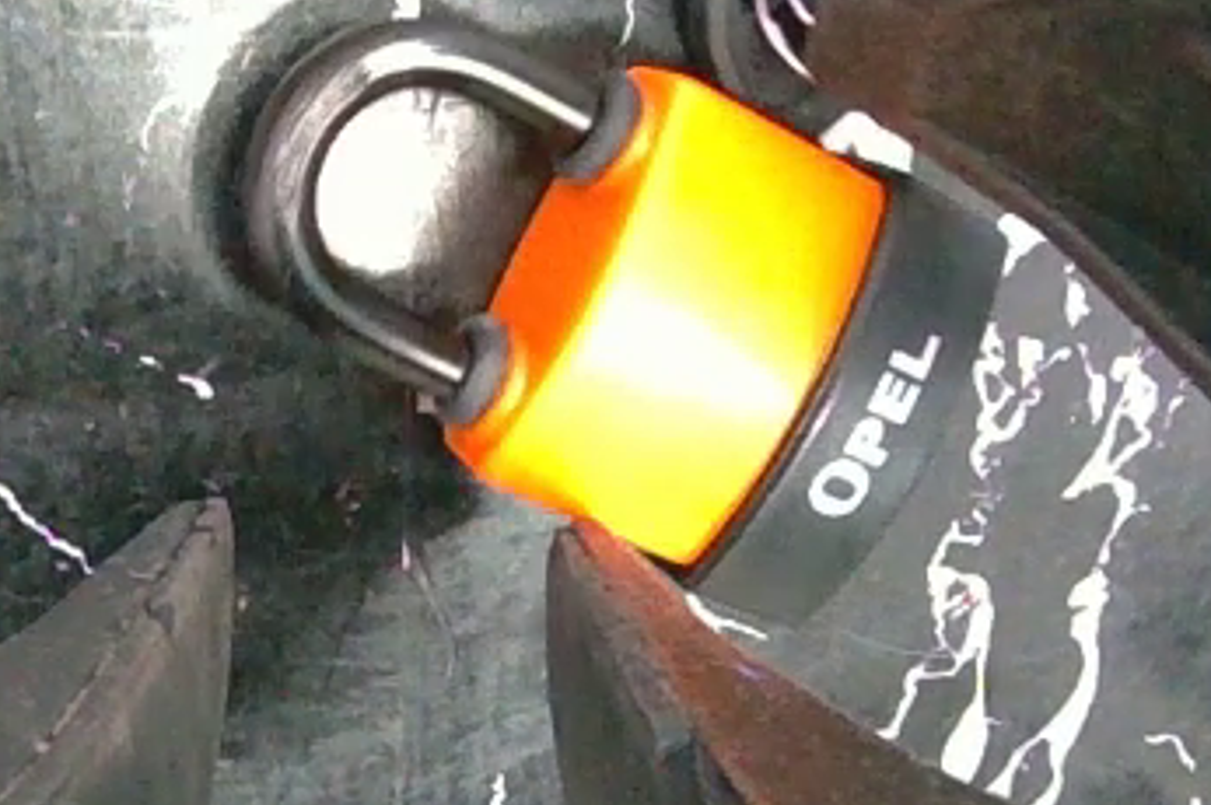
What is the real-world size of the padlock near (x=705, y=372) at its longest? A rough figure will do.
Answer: ~3in
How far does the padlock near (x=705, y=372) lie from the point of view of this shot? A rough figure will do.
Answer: ~5in
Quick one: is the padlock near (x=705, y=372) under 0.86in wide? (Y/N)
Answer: N
